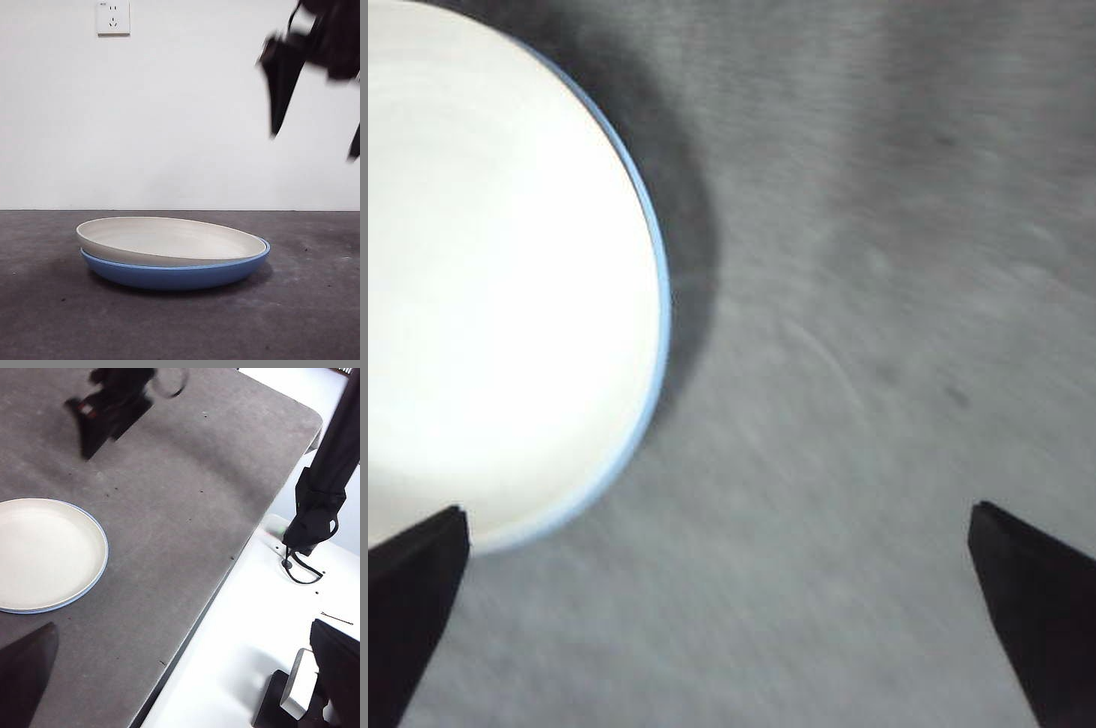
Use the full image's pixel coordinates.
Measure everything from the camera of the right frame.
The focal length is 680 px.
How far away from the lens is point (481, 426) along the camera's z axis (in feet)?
0.89

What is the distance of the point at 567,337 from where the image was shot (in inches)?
10.06

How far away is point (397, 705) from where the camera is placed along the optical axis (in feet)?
0.33

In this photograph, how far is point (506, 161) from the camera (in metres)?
0.24

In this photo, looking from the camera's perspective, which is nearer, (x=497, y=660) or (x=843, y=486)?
(x=843, y=486)

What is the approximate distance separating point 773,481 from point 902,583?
0.196ft

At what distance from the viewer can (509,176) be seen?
9.63 inches

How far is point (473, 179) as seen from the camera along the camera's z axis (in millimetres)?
251

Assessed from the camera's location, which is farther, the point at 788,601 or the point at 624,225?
the point at 788,601

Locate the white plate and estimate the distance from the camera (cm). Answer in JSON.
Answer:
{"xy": [435, 273], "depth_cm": 26.2}

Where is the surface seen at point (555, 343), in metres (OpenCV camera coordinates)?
(-0.067, -0.008, 0.257)

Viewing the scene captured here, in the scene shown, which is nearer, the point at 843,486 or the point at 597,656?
the point at 843,486

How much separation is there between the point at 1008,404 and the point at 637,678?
18.7 centimetres

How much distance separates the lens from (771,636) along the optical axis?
271 millimetres

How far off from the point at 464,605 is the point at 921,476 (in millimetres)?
207

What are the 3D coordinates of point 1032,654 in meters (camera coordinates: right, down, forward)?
(0.045, 0.043, 0.103)

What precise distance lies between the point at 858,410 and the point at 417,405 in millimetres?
175

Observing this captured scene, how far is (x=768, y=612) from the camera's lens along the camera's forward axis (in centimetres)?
26.9
